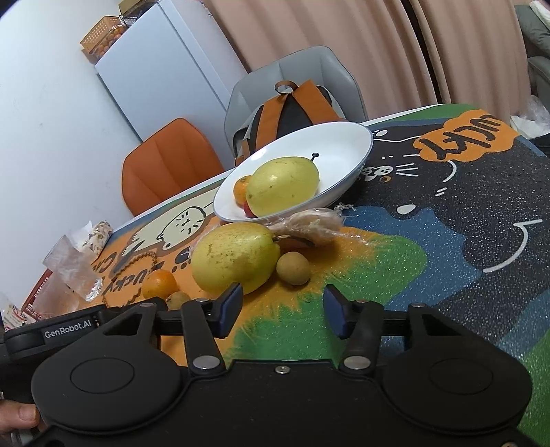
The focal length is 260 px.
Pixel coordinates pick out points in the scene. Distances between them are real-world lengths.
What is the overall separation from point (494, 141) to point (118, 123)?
4.620 feet

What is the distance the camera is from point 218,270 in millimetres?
190

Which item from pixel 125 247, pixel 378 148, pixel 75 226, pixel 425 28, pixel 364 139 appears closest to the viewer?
pixel 364 139

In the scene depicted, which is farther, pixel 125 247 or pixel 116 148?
pixel 116 148

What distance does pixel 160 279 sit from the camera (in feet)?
0.823

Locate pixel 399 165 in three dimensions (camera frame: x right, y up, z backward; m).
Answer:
(0.130, 0.068, -0.261)

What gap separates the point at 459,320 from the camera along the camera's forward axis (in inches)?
4.74

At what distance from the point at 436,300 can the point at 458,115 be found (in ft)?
0.983

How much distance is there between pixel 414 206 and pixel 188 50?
1076 millimetres

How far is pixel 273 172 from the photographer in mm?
237

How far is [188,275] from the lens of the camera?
0.957 feet

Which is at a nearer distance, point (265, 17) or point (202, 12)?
point (202, 12)

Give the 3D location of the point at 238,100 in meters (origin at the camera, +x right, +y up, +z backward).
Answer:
(-0.152, 0.433, -0.798)

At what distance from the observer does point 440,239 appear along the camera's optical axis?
16.9 centimetres

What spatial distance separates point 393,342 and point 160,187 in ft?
3.791

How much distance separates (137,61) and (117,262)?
3.183 feet

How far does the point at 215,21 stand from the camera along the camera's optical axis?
1.065 m

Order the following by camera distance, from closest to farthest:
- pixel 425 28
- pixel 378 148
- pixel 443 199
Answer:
pixel 443 199 → pixel 378 148 → pixel 425 28

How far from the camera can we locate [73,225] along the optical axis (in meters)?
0.750

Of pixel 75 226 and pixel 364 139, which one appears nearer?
pixel 364 139

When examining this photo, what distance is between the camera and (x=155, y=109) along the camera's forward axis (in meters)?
1.005

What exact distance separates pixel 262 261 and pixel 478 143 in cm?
27.2

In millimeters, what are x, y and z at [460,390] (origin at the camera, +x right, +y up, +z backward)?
(40, -37, -38)
